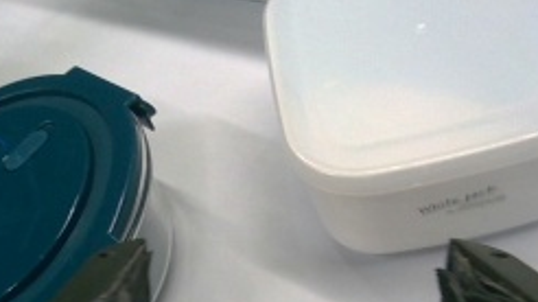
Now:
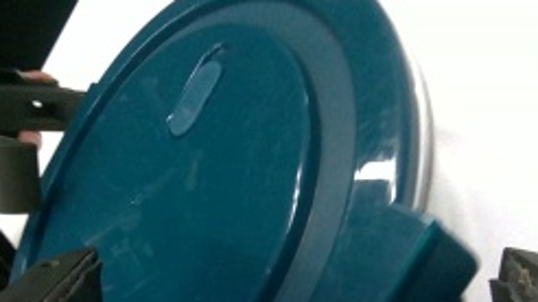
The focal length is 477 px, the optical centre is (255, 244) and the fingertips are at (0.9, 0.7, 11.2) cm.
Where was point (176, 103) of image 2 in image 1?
[11, 150]
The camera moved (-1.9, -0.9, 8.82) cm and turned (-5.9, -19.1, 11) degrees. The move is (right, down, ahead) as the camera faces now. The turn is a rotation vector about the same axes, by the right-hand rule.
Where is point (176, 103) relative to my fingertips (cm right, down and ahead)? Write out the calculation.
In image 1: (11, 150)
Lens distortion: small
Without the rotation = (11, 150) rotated by (5.9, 19.1, -11) degrees = (168, 141)
Shift in y = 141 - 103 = 38 px
Pixels from centre = 141 - 244 = -103 px
Depth = (focal length * move down - pixels from centre * move ahead) / shift = (477 * (-0.9) - (-103) * 8.82) / 38 = (-429.3 - (-908.46)) / 38 = 479.16 / 38 = 12.6 cm
Right of the camera = (x - centre x) * depth / focal length = (176 - 255) * 12.6 / 477 = -2.1 cm
Down from the camera = (y - centre y) * depth / focal length = (103 - 244) * 12.6 / 477 = -3.7 cm
Offset = (right, down, depth) - fingertips = (-2.1, -3.7, 12.6) - (0.9, 0.7, 11.2) = (-3.0, -4.4, 1.4) cm
Would closing now pinch that exact spot? no
